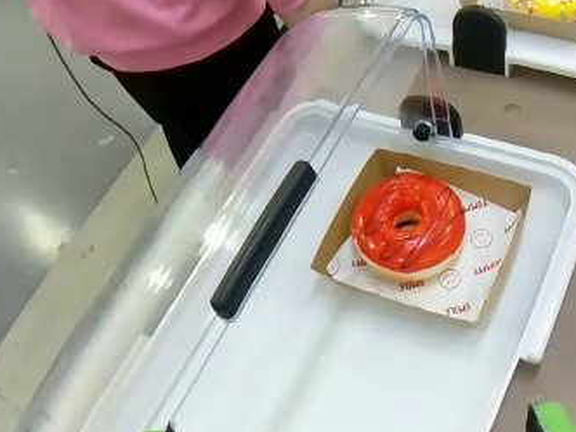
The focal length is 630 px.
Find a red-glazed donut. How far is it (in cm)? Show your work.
Position in the image: (410, 221)
Edges: (371, 265), (448, 187)
Apparent size = √((448 - 371)² + (265 - 187)²) = 110 px
Actual size ≈ 9.0 cm
Depth = focal length · actual size / apparent size = 630 · 9.0 / 110 = 51.5 cm
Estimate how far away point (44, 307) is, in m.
1.747
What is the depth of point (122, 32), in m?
0.616
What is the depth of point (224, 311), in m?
0.302
